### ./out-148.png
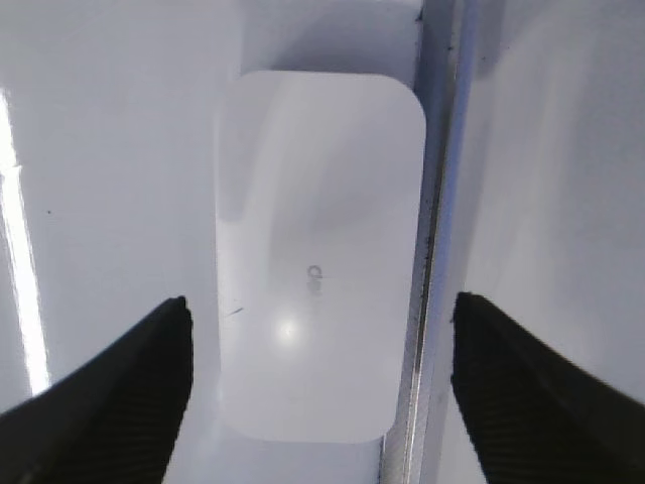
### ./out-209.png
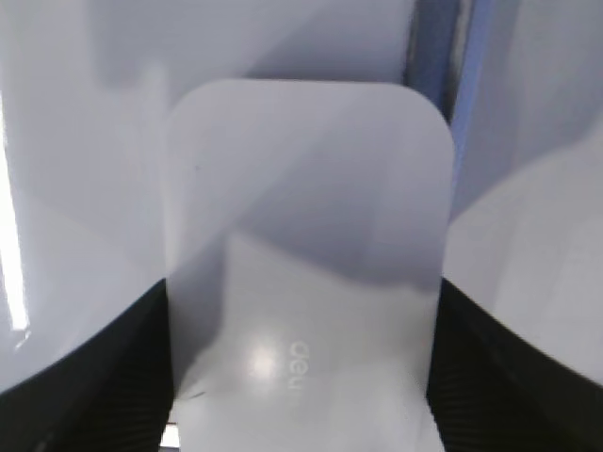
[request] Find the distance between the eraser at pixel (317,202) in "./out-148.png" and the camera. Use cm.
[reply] 15.1 centimeters
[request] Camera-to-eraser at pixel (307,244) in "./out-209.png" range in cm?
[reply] 10.0 centimeters
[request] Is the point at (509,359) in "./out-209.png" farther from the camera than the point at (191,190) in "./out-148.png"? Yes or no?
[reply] no
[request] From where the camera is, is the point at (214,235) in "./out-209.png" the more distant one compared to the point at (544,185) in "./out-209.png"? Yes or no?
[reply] no
